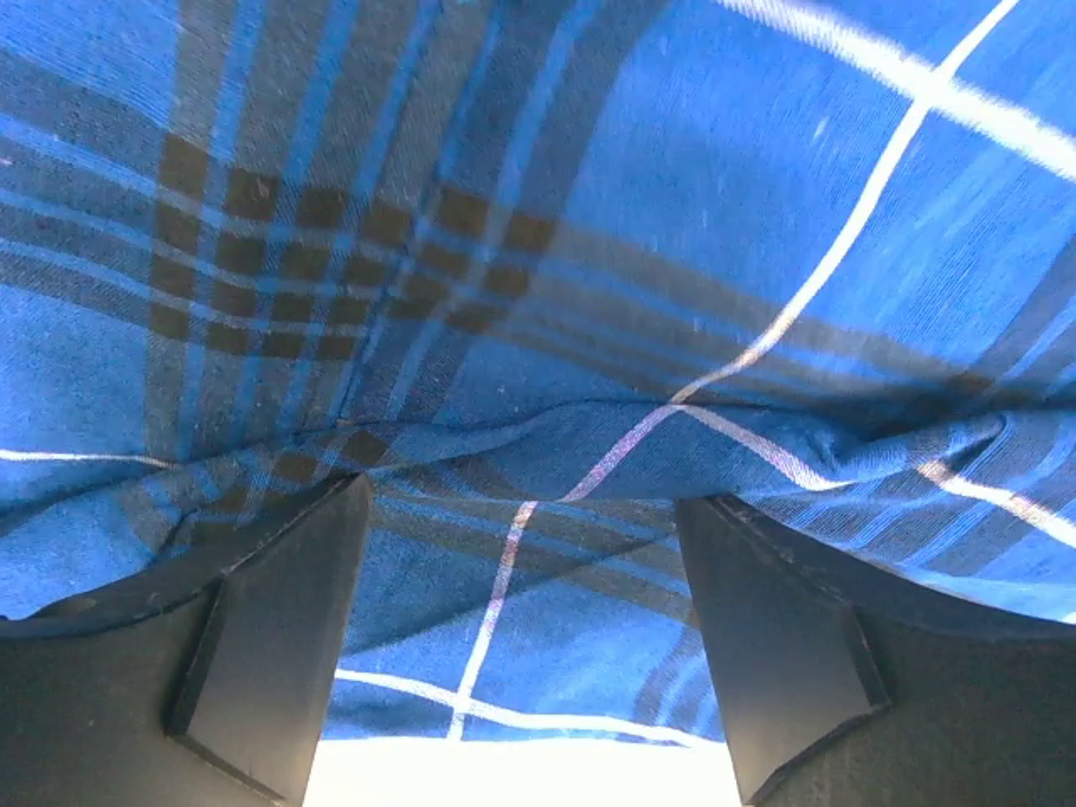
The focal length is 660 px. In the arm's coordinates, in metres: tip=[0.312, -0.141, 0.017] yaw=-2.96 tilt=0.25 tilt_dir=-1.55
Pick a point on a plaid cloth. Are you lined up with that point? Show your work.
Plaid cloth: pixel (559, 268)
Spot straight below the gripper: (518, 489)
Offset right in the picture ≈ 0.008 m
Offset up in the picture ≈ 0.054 m
Picture right, in the arm's axes = (cos(yaw), sin(yaw)) = (cos(-2.96), sin(-2.96)) = (-0.984, -0.181)
Picture up, in the arm's axes = (-sin(yaw), cos(yaw)) = (0.181, -0.984)
Move = offset right × picture right + offset up × picture up = 0.008 × (-0.984, -0.181) + 0.054 × (0.181, -0.984) = (0.002, -0.055) m
Target = tip + move = (0.312, -0.141) + (0.002, -0.055) = (0.314, -0.196) m
Distance to move = √(0.002² + (-0.055)²) = 0.055 m
Lined up (within 0.02 m)? 0.055 ≥ 0.02, so no
